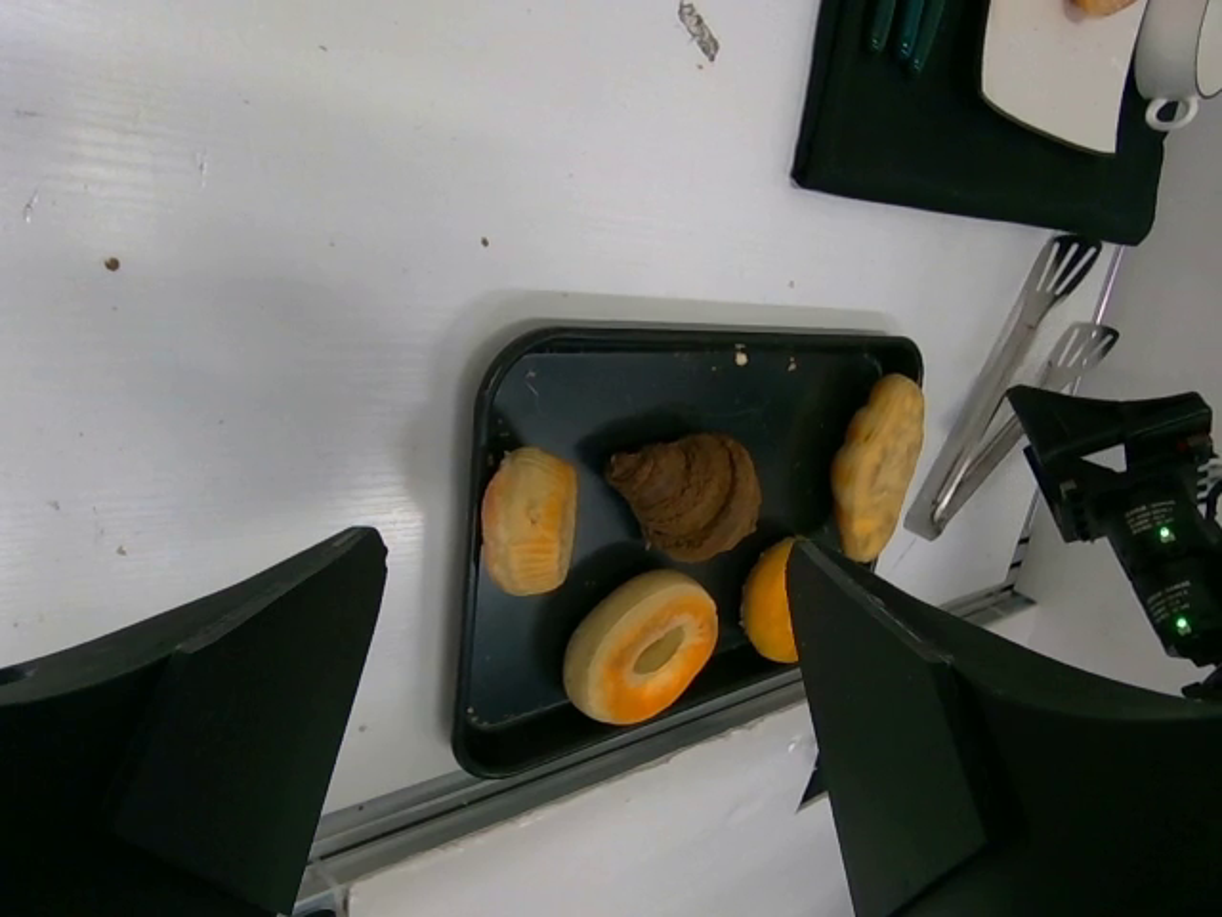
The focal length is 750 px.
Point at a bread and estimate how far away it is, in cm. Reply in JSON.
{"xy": [875, 459], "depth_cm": 49.0}
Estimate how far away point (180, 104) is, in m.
0.237
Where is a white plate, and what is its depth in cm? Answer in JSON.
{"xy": [1054, 71], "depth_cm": 49.6}
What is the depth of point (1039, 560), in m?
0.843
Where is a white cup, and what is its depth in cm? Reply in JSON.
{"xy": [1177, 58], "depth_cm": 54.6}
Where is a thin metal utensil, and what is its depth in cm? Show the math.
Position in the image: (1066, 258)
Edges: (912, 529), (1079, 237)
Apparent size = sqrt((1079 - 912)^2 + (529 - 237)^2) = 336 px
True size: about 28.3 cm
Distance from the camera = focal length * true size / apparent size = 750 * 28.3 / 336 = 63.2 cm
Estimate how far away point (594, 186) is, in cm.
33.8
